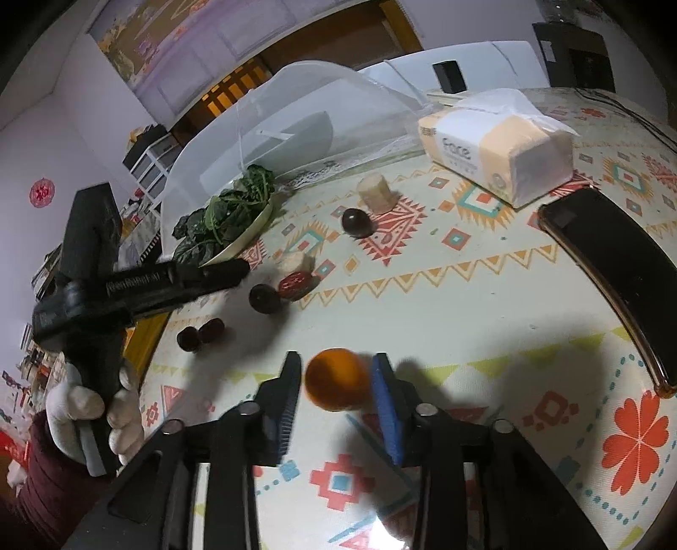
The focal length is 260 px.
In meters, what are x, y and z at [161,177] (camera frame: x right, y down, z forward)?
(-1.067, -0.706, 1.228)

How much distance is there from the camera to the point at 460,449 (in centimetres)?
5.5

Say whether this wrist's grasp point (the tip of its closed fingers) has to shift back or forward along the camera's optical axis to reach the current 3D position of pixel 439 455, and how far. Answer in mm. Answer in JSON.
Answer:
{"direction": "back", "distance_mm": 74}

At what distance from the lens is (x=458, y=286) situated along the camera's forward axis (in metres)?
0.152

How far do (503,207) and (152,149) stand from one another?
1713 mm

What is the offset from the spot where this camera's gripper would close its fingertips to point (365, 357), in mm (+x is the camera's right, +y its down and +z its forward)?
(18, 3, 25)

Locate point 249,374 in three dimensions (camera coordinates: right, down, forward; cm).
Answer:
(-6.7, 6.5, 19.2)

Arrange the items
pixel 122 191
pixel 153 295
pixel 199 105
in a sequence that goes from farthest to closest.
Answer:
pixel 122 191
pixel 199 105
pixel 153 295

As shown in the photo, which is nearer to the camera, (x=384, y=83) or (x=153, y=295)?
(x=153, y=295)

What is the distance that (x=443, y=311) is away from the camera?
147 mm

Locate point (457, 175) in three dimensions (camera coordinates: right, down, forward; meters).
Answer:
(0.124, -0.118, 0.223)

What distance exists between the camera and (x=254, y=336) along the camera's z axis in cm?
21.8

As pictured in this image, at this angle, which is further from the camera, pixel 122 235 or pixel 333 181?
pixel 122 235

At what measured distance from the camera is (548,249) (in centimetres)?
12.9

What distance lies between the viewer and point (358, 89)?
271 millimetres

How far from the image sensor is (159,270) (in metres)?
0.127

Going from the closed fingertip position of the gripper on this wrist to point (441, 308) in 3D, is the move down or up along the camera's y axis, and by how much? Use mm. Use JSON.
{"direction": "up", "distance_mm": 27}

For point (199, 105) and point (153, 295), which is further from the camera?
point (199, 105)

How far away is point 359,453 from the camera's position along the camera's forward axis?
118 millimetres

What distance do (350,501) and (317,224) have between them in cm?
26.3

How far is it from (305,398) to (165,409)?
0.185 meters

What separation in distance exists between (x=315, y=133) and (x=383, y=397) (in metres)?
0.361

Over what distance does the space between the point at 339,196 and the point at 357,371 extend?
9.49 inches

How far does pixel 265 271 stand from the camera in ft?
0.911

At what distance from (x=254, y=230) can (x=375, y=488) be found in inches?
12.84

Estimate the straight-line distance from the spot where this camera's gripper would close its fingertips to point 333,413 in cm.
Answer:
3.6

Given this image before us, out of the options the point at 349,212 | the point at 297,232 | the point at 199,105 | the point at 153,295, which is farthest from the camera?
the point at 199,105
